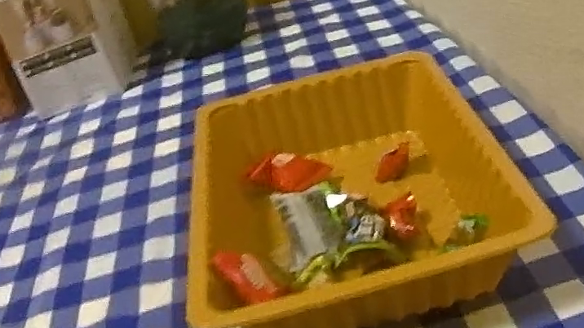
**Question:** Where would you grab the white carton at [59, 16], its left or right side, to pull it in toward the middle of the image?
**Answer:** right

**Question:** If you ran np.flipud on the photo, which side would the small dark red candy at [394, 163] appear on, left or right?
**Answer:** right

